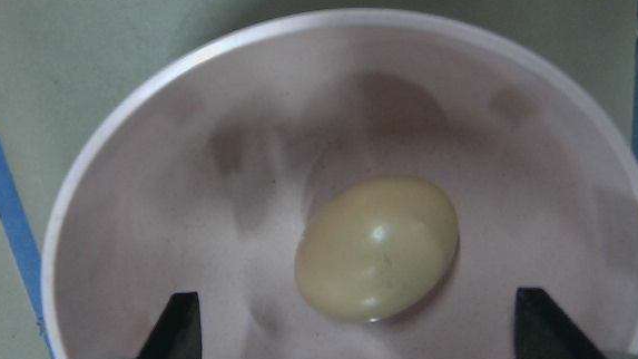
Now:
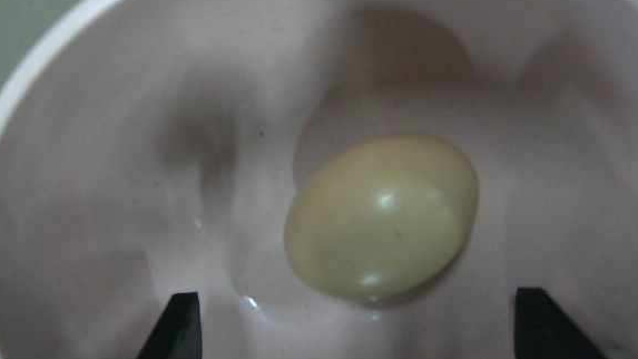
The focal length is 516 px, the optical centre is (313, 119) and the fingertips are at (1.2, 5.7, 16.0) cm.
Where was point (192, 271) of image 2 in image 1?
[216, 302]
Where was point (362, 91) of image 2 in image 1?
[357, 142]
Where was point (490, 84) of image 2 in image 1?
[462, 132]
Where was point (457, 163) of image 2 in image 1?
[437, 200]
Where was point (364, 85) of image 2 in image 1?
[359, 136]
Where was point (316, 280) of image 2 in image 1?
[320, 302]
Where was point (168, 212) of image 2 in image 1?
[196, 249]
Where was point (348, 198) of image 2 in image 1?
[346, 232]
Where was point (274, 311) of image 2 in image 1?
[289, 339]
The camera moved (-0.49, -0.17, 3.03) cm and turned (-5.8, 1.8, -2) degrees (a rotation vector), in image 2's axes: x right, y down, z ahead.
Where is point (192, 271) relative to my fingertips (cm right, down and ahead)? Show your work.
In image 1: (216, 302)
Lens distortion: small
Without the rotation = (216, 302) rotated by (5.8, -1.8, 2) degrees = (197, 242)
Shift in y = 242 − 271 = -29 px
Pixels from centre = 242 − 119 = 123 px
Depth = (focal length × move down − pixels from centre × move ahead) / shift = (516 × (-0.17) − 123 × 3.03) / (-29) = (-87.72 − 372.69) / (-29) = -460.41 / (-29) = 15.9 cm
Right of the camera = (x − centre x) × depth / focal length = (192 − 313) × 15.9 / 516 = -3.7 cm
Down from the camera = (y − centre y) × depth / focal length = (271 − 119) × 15.9 / 516 = 4.7 cm
Offset = (right, down, depth) − fingertips = (-3.7, 4.7, 15.9) − (1.2, 5.7, 16.0) = (-4.9, -1.0, -0.1) cm
Between the fingers? maybe
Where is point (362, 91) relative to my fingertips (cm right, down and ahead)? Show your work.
In image 1: (357, 142)
Lens distortion: small
Without the rotation = (357, 142) rotated by (5.8, -1.8, 2) degrees = (341, 91)
Shift in x = 341 − 362 = -21 px
Pixels from centre = 341 − 313 = 28 px
Depth = (focal length × move right − pixels from centre × move ahead) / shift = (516 × (-0.49) − 28 × 3.03) / (-21) = (-252.84 − 84.84) / (-21) = -337.68 / (-21) = 16.1 cm
Right of the camera = (x − centre x) × depth / focal length = (362 − 313) × 16.1 / 516 = 1.5 cm
Down from the camera = (y − centre y) × depth / focal length = (91 − 119) × 16.1 / 516 = -0.9 cm
Offset = (right, down, depth) − fingertips = (1.5, -0.9, 16.1) − (1.2, 5.7, 16.0) = (0.3, -6.6, 0.1) cm
Between the fingers? no
